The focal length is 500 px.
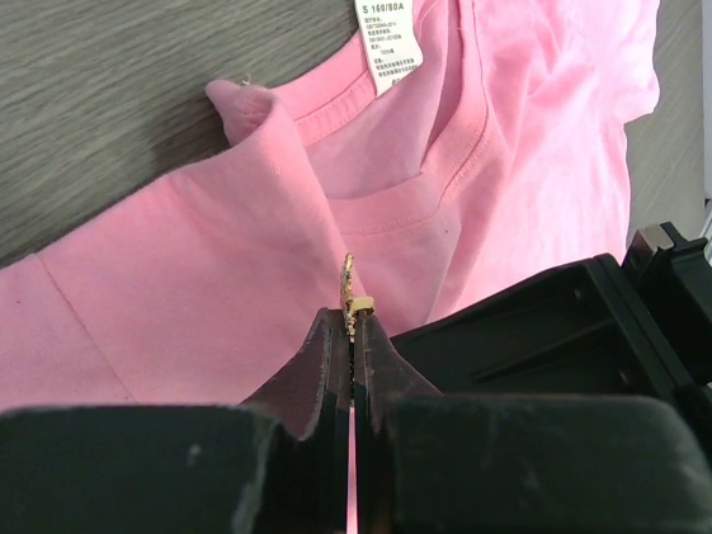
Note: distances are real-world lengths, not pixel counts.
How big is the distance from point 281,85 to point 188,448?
0.171 m

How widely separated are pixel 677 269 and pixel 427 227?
0.110 meters

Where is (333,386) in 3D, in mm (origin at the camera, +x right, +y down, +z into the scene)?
(-4, 21, 88)

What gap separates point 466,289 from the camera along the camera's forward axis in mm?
281

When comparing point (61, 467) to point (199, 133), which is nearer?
point (61, 467)

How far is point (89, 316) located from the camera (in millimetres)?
148

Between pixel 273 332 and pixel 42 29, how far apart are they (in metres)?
0.116

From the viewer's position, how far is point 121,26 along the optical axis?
144 mm

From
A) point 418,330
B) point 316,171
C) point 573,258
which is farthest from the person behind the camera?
point 573,258

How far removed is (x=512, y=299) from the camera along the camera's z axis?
167mm

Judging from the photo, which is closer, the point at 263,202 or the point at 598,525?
the point at 598,525

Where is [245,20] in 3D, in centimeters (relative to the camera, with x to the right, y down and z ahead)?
(-3.8, -8.5, 17.1)

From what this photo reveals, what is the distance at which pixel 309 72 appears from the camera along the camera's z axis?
0.190 m

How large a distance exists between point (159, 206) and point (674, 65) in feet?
1.790

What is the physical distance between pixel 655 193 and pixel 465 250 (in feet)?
1.148

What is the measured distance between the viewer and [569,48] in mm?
324

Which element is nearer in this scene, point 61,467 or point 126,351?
point 61,467

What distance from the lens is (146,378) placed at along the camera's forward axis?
6.32 inches

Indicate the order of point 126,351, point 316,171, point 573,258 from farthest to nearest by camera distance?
1. point 573,258
2. point 316,171
3. point 126,351

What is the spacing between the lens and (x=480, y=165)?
26.4cm

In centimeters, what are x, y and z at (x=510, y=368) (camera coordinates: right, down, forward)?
(4.9, 3.2, 15.7)

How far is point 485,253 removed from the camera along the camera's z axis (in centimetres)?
29.0

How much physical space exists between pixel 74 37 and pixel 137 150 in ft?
0.111
